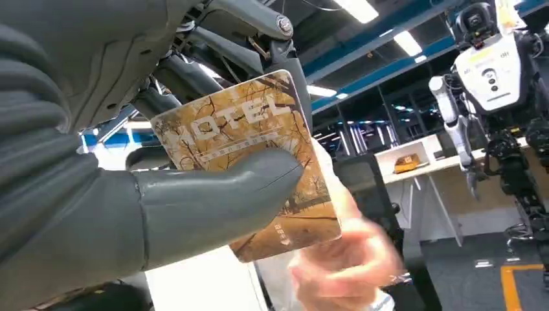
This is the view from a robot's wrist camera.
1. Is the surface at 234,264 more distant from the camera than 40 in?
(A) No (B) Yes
A
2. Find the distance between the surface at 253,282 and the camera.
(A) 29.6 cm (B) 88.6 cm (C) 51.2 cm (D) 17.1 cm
C
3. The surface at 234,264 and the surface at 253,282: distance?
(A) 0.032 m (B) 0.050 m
B
